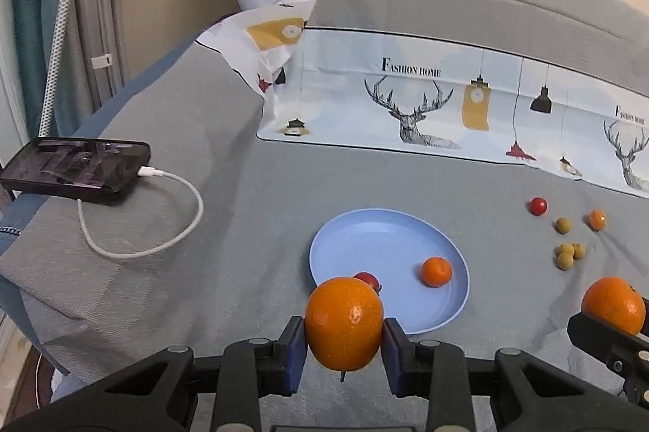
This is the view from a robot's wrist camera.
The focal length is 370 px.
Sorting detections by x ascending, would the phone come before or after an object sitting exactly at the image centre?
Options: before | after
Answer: before
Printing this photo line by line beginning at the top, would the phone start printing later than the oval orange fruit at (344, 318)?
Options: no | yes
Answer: no
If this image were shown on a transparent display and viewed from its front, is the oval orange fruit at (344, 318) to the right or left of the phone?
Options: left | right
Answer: right
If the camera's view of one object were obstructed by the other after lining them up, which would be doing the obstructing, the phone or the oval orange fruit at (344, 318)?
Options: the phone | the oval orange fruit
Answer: the oval orange fruit
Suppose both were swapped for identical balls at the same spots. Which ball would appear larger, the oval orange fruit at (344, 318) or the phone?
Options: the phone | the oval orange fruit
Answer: the oval orange fruit
